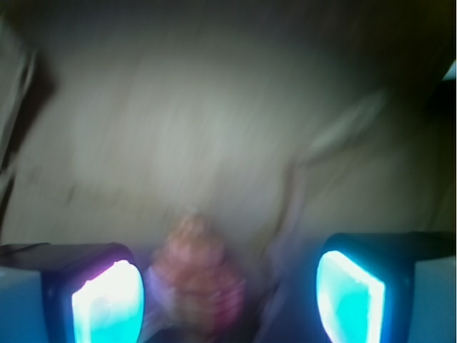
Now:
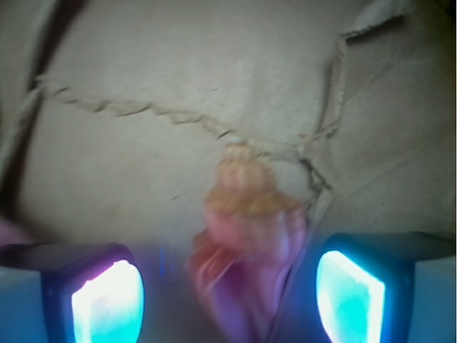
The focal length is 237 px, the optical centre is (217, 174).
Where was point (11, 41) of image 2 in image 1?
out of view
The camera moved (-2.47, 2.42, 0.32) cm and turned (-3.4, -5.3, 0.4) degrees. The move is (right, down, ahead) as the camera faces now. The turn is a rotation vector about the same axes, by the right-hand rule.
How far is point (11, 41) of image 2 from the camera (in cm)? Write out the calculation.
In image 1: out of view, so can't triangulate
Estimated depth ~ 8.7 cm
